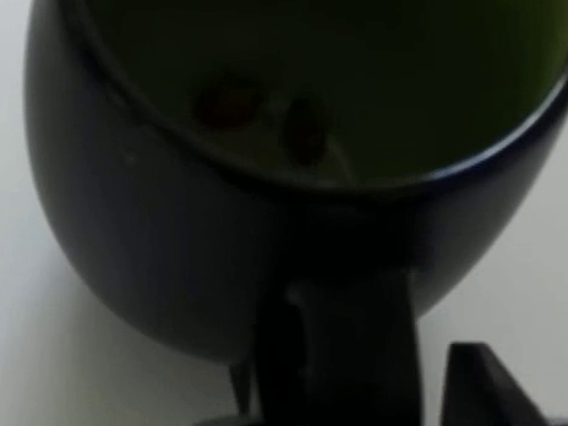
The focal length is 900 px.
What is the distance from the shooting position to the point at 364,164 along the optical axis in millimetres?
201

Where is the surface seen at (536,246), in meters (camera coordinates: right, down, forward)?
(0.071, 0.010, 0.263)

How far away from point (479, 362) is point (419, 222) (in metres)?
0.03

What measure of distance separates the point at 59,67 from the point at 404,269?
65mm

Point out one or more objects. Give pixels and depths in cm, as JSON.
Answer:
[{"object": "cup", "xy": [149, 211], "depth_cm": 14.6}]

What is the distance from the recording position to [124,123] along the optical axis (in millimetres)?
135

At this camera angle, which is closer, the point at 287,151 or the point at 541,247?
the point at 287,151

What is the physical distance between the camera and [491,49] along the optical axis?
174 millimetres

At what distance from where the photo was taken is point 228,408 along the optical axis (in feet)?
0.74

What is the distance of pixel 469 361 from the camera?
15.9 centimetres

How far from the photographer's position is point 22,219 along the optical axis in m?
0.23

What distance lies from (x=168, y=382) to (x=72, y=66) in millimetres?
109

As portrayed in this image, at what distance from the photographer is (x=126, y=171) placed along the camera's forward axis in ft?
0.47

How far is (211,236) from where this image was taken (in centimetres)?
14.4

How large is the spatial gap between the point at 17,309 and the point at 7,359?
0.044 feet

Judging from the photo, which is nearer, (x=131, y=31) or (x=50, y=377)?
(x=131, y=31)

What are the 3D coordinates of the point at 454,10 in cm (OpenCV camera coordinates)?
(3.2, -3.8, 18.0)

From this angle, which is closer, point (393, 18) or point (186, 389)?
point (393, 18)
